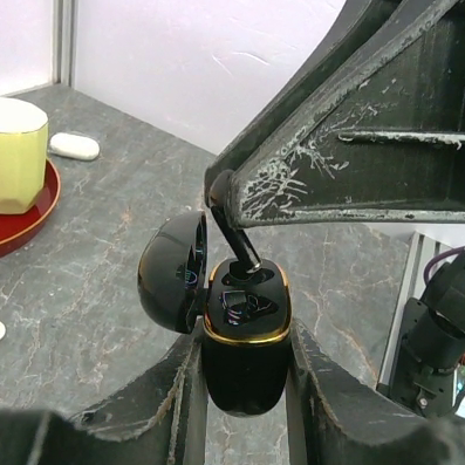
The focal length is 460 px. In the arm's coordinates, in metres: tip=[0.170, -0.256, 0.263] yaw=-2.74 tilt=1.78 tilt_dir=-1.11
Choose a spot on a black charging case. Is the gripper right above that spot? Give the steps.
Black charging case: pixel (246, 366)
Where the gripper would land: (249, 331)
Offset right in the picture ≈ -0.004 m
Offset up in the picture ≈ -0.028 m
Picture right, in the arm's axes = (cos(yaw), sin(yaw)) = (cos(-2.74), sin(-2.74)) = (-0.920, -0.391)
Picture up, in the arm's axes = (-sin(yaw), cos(yaw)) = (0.391, -0.920)
Move = offset right × picture right + offset up × picture up = -0.004 × (-0.920, -0.391) + (-0.028) × (0.391, -0.920) = (-0.007, 0.027) m
New position = tip + move = (0.170, -0.256) + (-0.007, 0.027) = (0.163, -0.229) m
Length of the move = √((-0.007)² + 0.027²) = 0.028 m
Lined up (within 0.02 m)? 0.028 ≥ 0.02, so no
